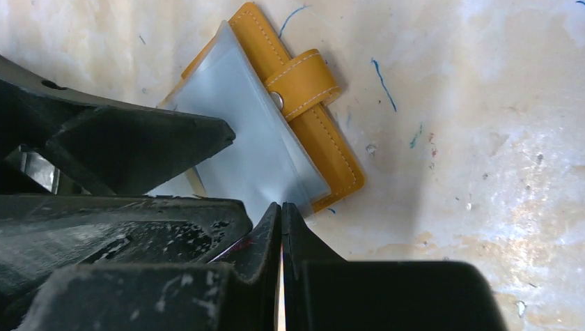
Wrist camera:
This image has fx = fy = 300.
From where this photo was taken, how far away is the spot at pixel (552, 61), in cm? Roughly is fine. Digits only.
10
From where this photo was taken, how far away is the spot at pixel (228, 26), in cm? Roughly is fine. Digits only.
15
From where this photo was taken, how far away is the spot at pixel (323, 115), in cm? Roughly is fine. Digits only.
14
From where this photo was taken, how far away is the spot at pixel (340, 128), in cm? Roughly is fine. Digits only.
14
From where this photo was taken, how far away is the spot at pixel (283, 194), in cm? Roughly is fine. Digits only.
15
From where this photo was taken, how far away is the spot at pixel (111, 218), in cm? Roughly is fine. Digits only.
8
